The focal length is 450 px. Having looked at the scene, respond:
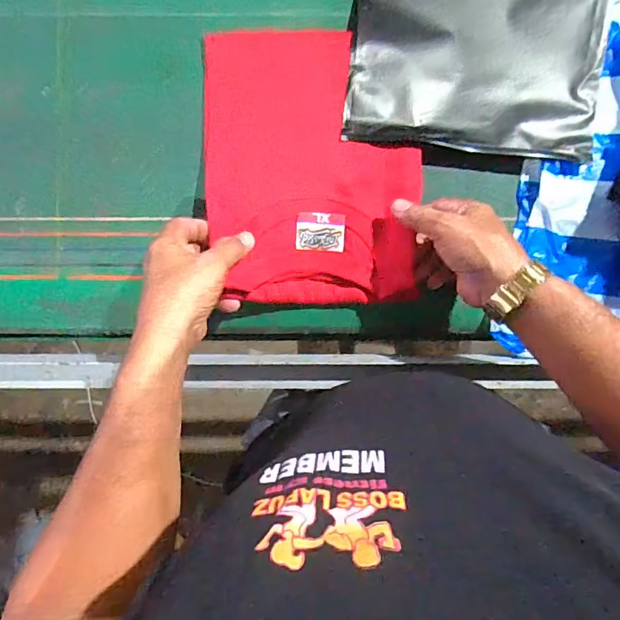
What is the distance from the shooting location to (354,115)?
1.521 ft

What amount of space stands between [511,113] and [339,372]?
0.322 metres

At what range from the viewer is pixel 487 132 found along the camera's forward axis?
467 millimetres

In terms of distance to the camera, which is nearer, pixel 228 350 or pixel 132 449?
pixel 132 449

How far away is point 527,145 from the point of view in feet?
1.515

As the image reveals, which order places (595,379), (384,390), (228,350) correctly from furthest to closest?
(228,350), (384,390), (595,379)

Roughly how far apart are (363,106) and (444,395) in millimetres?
300

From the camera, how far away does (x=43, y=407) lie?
1392 mm

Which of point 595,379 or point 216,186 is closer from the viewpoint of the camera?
point 595,379

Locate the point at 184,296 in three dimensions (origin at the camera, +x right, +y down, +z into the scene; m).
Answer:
(-0.102, -0.011, 0.368)

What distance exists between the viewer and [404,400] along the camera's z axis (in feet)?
1.411

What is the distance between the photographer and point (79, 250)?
0.485 meters

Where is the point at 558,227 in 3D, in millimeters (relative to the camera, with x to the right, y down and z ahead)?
(261, -87, 475)

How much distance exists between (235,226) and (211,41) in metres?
0.204

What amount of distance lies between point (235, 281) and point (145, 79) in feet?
0.801

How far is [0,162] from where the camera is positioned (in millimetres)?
495

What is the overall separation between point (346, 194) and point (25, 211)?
34.9 cm

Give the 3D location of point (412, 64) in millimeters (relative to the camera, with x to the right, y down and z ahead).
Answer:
(107, -255, 469)

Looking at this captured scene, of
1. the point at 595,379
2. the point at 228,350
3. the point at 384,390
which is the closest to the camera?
the point at 595,379

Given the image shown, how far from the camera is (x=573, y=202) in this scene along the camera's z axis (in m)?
0.471

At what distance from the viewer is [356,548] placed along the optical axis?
206mm

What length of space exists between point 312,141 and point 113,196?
0.223m
